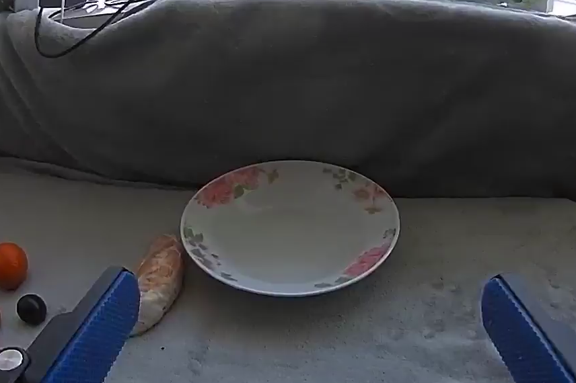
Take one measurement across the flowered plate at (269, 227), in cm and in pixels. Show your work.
True size ≈ 17.4 cm
Opposite edges: (181, 228), (398, 228)
Apparent size = 398 - 181 = 217 px
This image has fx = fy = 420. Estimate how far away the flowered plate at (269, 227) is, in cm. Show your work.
Depth = focal length × true size / apparent size = 420 × 17.4 / 217 = 33.7 cm
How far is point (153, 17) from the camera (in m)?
0.338
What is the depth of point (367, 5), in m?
0.336
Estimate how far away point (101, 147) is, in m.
0.413
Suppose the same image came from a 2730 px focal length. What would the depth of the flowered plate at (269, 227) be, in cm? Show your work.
Depth = focal length × true size / apparent size = 2730 × 17.4 / 217 = 218.9 cm
